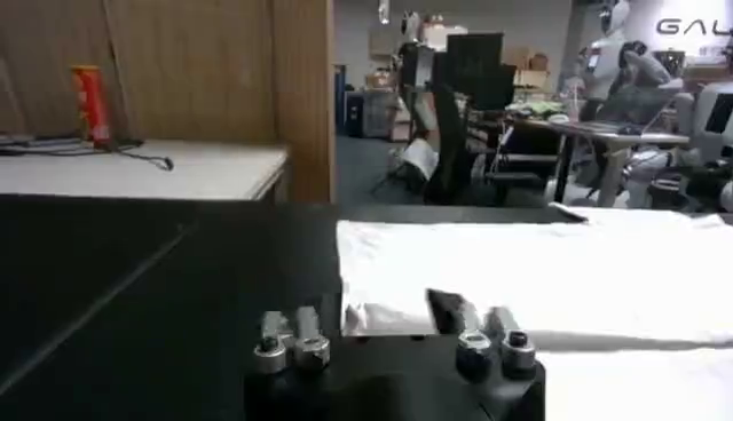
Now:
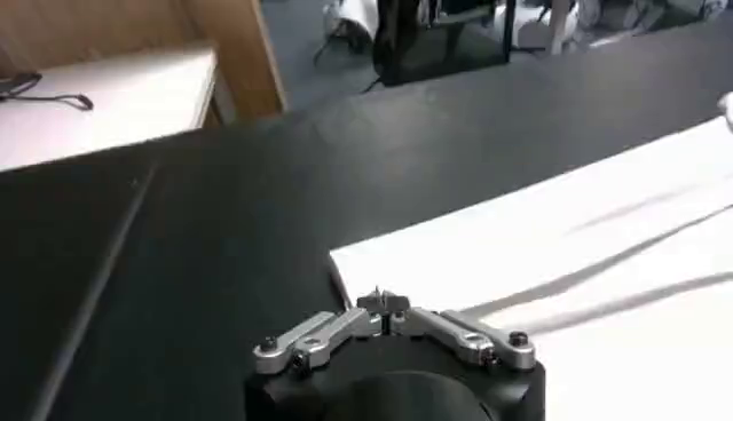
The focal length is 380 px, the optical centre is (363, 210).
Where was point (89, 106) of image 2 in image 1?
[170, 168]
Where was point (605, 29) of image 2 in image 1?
hidden
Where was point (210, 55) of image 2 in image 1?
[281, 154]
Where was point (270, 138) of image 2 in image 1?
[311, 218]
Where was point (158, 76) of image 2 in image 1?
[234, 159]
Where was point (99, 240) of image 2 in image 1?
[129, 260]
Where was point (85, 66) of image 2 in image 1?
[180, 143]
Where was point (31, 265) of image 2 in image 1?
[64, 265]
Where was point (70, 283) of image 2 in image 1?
[88, 286]
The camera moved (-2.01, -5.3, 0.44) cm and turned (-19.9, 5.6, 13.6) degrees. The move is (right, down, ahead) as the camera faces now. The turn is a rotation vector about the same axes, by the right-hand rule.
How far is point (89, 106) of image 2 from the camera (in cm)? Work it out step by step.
Match in image 1: (170, 168)
Lens distortion: small
Corrected for the turn = (170, 168) rotated by (19.9, -5.6, -13.6) degrees = (79, 79)
Parallax in y = 79 − 106 = -27 px
Pixels from centre = 79 − 210 = -131 px
Depth = (focal length × move down − pixels from centre × move ahead) ÷ parallax = (380 × (-5.3) − (-131) × 0.44) ÷ (-27) = (-2014 − (-57.64)) ÷ (-27) = -1956.36 ÷ (-27) = 72.5 cm
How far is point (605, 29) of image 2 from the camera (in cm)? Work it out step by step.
Match in image 1: hidden, so can't triangulate
Estimated depth ≈ 300.7 cm
